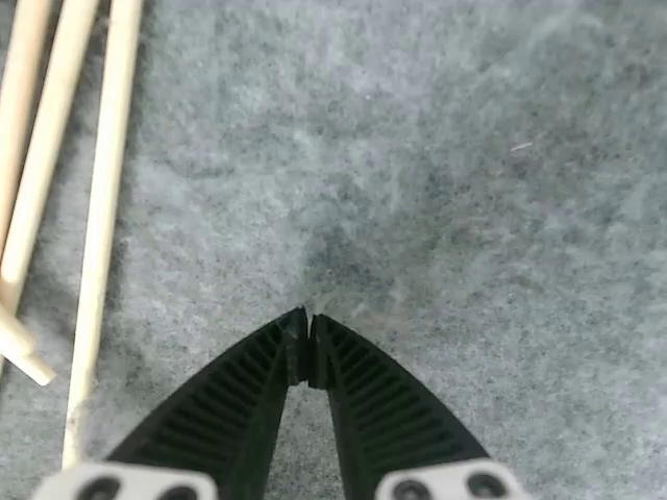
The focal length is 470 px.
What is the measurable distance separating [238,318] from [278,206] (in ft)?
0.11

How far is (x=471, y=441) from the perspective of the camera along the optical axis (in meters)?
0.09

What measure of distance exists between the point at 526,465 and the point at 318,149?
117mm

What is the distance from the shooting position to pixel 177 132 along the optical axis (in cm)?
11.2

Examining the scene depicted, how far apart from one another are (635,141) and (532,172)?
2.5cm

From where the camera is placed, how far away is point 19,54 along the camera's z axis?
0.10 meters

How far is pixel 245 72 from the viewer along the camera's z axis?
0.11 metres

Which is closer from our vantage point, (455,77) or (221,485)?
(221,485)

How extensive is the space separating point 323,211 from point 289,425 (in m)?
0.07

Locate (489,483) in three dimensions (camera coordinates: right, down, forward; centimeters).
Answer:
(2.3, 3.7, 7.6)

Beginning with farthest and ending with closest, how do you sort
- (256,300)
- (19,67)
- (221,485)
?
(256,300), (19,67), (221,485)

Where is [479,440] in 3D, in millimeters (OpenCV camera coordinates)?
(42, 59, 145)

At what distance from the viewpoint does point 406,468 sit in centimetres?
8.0

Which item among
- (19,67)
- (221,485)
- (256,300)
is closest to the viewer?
(221,485)

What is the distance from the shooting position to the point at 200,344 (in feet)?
0.43

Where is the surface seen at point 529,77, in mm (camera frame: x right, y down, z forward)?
(43, -40, 108)

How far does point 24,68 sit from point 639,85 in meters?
0.14

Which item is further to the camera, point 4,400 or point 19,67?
point 4,400

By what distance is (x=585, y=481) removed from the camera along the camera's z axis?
5.96 inches

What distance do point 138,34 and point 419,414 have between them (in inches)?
3.99

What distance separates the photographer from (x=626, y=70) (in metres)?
0.11

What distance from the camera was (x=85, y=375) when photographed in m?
0.13
